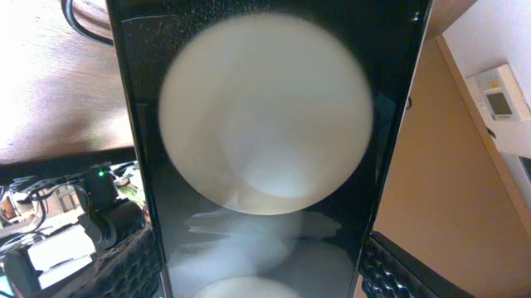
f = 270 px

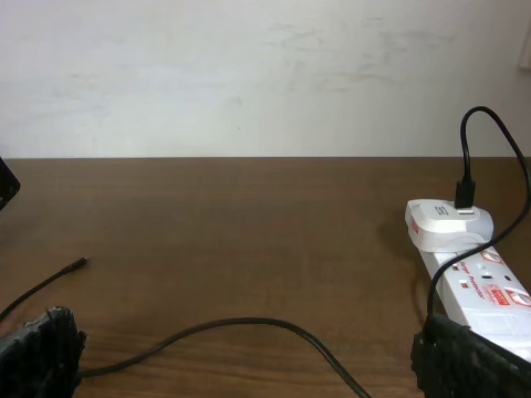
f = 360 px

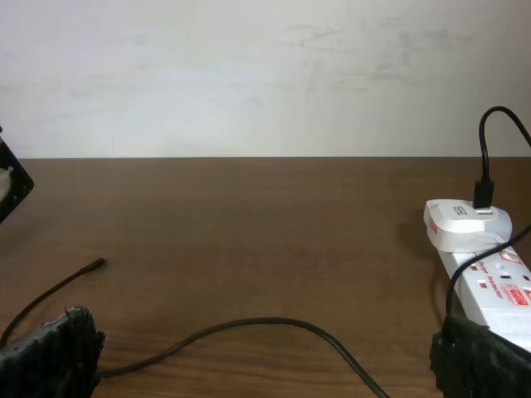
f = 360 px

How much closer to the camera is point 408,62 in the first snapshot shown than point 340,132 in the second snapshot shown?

53 centimetres

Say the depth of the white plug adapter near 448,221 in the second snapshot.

about 34 centimetres

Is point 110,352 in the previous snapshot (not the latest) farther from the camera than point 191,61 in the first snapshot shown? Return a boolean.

true

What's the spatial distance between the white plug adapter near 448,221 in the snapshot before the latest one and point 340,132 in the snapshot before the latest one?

about 30 centimetres

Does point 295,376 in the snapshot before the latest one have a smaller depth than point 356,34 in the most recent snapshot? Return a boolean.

true

